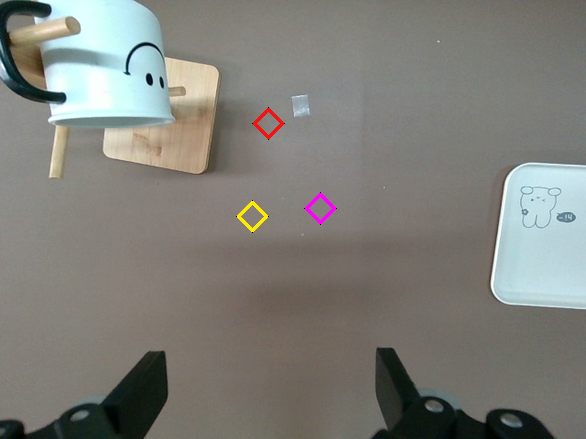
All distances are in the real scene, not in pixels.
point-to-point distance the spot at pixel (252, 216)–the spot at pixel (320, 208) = 106 mm
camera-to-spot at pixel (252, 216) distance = 553 mm
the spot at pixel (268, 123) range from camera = 532 mm
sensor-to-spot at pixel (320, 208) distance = 547 mm
